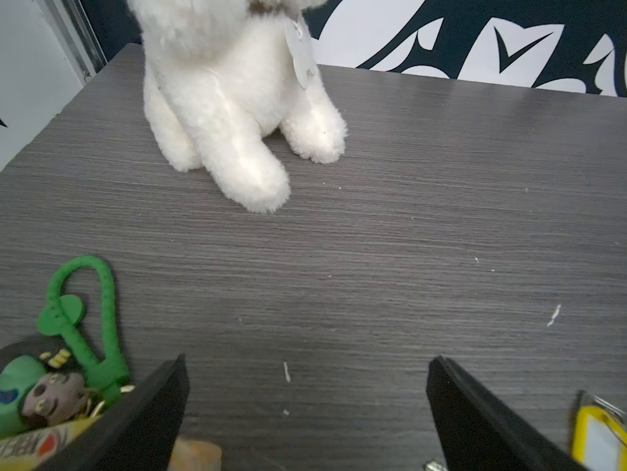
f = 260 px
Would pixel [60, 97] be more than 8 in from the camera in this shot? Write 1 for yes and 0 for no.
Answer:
1
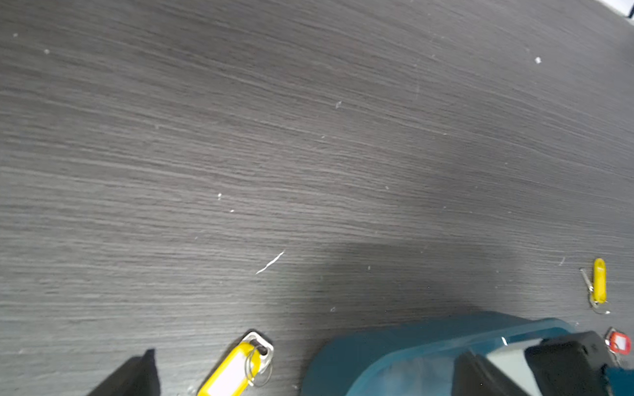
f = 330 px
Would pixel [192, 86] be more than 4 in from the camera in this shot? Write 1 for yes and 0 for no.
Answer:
1
